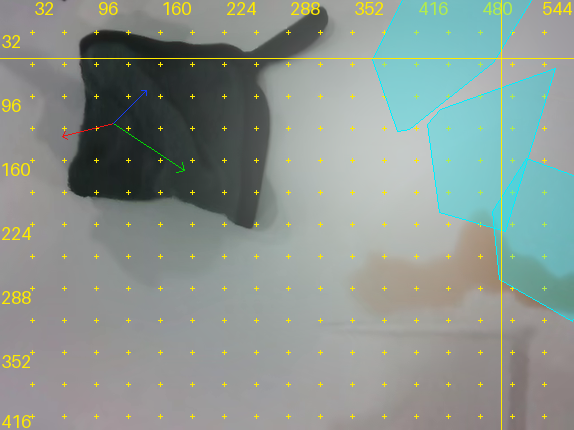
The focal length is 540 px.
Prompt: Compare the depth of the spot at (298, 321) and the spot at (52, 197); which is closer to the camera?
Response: The spot at (298, 321) is closer.

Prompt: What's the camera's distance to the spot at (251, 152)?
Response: Around 26.6 cm.

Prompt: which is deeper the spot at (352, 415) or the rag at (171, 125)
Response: The rag at (171, 125).

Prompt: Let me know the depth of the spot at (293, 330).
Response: 24.1 cm, roughly.

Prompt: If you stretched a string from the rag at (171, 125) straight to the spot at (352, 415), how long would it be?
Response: approx 15.4 cm

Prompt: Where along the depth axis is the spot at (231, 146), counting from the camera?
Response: It's 26.5 cm away.

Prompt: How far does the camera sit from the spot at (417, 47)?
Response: That's 27.4 cm.

